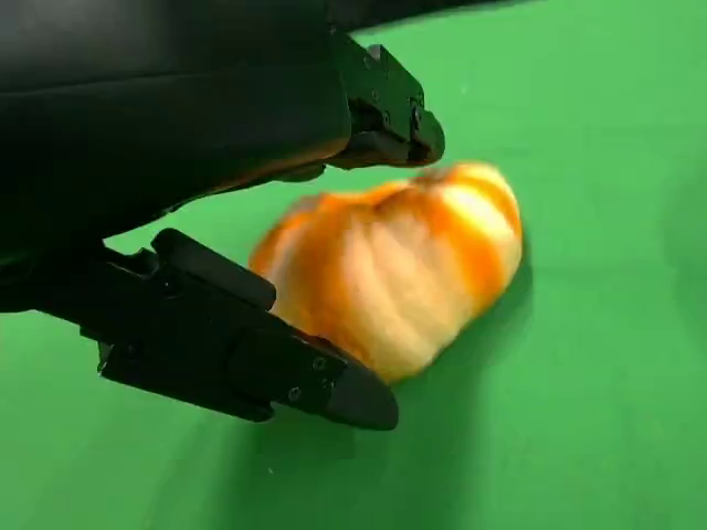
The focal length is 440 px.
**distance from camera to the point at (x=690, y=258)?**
about 15.0 cm

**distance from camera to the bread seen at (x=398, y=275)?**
about 13.3 cm

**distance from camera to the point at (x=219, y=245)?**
about 25.4 cm

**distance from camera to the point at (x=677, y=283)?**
about 14.5 cm

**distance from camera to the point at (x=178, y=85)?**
about 6.3 cm

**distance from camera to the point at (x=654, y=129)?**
about 20.8 cm

